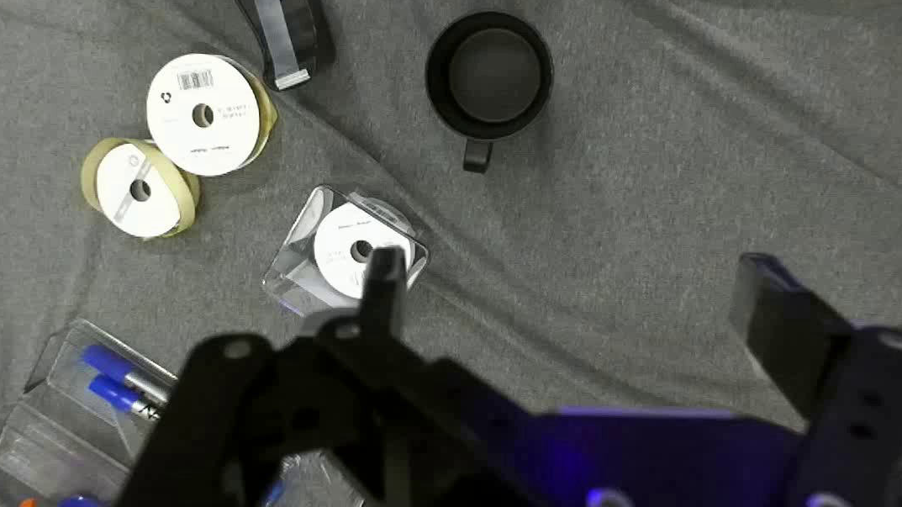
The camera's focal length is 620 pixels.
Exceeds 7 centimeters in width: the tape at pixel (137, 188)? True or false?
true
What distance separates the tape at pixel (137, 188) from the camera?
53.6 centimeters
